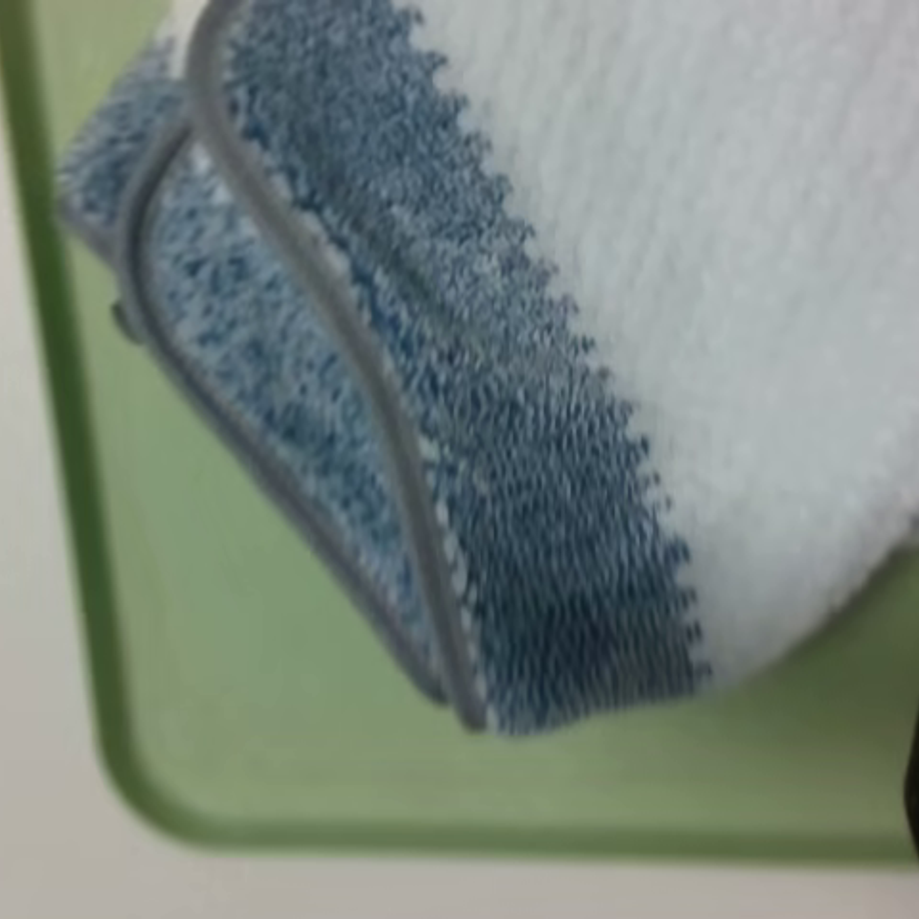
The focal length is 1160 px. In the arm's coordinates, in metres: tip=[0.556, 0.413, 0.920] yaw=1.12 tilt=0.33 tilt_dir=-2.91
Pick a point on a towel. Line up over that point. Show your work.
Towel: at (577, 307)
Going straight down, the gripper lands at: (516, 527)
Gap right in the picture ≈ 0.012 m
Gap up in the picture ≈ 0.045 m
Picture right, in the arm's axes = (cos(yaw), sin(yaw)) = (cos(1.12), sin(1.12)) = (0.436, 0.900)
Picture up, in the arm's axes = (-sin(yaw), cos(yaw)) = (-0.900, 0.436)
Move = gap right · picture right + gap up · picture up = 0.012 · (0.436, 0.900) + 0.045 · (-0.900, 0.436) = (-0.035, 0.030) m
New position = tip + move = (0.556, 0.413) + (-0.035, 0.030) = (0.521, 0.443) m
Distance to move = √((-0.035)² + 0.030²) = 0.046 m
Lined up already (within 0.02 m)? 0.046 ≥ 0.02, so no
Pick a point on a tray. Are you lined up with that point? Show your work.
Tray: at (259, 718)
Going straight down, the gripper lands at: (516, 527)
Gap right in the picture ≈ -0.079 m
Gap up in the picture ≈ -0.073 m
Picture right, in the arm's axes = (cos(yaw), sin(yaw)) = (cos(1.12), sin(1.12)) = (0.436, 0.900)
Picture up, in the arm's axes = (-sin(yaw), cos(yaw)) = (-0.900, 0.436)
Move = gap right · picture right + gap up · picture up = -0.079 · (0.436, 0.900) + (-0.073) · (-0.900, 0.436) = (0.031, -0.103) m
New position = tip + move = (0.556, 0.413) + (0.031, -0.103) = (0.587, 0.310) m
Distance to move = √(0.031² + (-0.103)²) = 0.108 m
Lined up (within 0.02 m)? 0.108 ≥ 0.02, so no
